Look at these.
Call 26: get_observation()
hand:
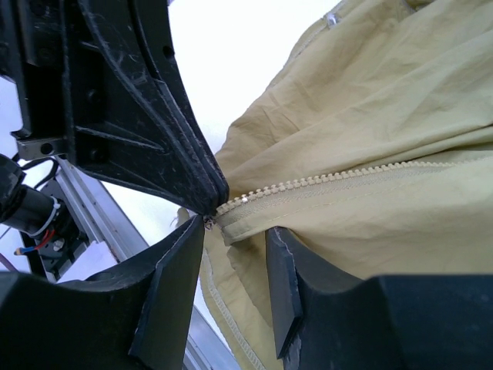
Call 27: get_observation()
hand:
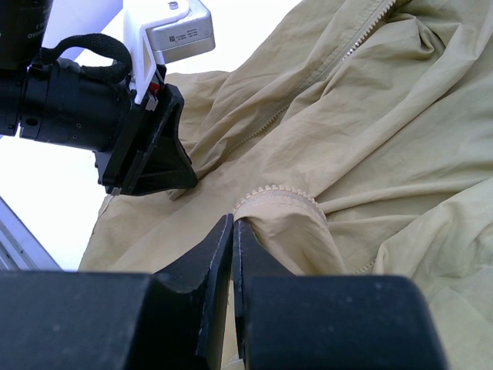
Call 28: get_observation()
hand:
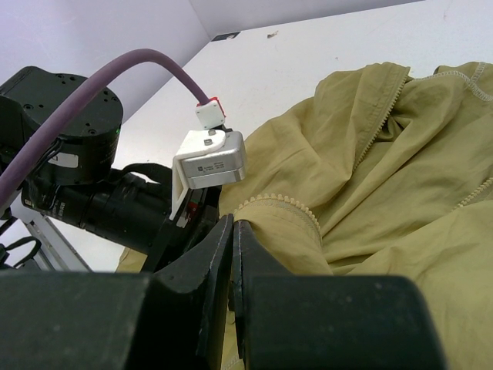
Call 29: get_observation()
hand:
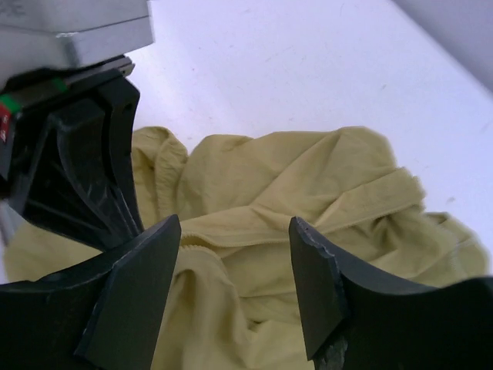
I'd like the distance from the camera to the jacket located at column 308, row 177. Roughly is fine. Approx. 36 cm.
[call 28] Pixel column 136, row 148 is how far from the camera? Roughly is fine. Approx. 67 cm.
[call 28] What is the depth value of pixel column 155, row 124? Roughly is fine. Approx. 71 cm.
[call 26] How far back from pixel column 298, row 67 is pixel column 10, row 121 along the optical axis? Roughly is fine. Approx. 33 cm.
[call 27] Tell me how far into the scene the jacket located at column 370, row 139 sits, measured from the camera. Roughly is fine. Approx. 24 cm.
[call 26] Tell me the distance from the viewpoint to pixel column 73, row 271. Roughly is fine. Approx. 39 cm.
